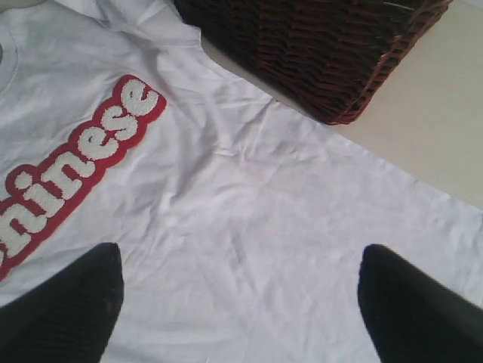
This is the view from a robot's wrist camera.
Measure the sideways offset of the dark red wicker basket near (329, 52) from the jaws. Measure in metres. 0.087 m right
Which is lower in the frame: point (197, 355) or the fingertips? Point (197, 355)
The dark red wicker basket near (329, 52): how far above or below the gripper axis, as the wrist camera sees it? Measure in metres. 0.050 m up
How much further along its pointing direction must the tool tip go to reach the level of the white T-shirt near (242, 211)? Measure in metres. Approximately 0.260 m
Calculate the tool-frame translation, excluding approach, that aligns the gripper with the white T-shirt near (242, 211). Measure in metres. 0.006 m right / 0.114 m down
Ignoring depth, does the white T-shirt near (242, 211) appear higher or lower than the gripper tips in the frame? Higher
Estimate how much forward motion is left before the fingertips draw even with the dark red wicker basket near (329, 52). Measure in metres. Approximately 0.260 m
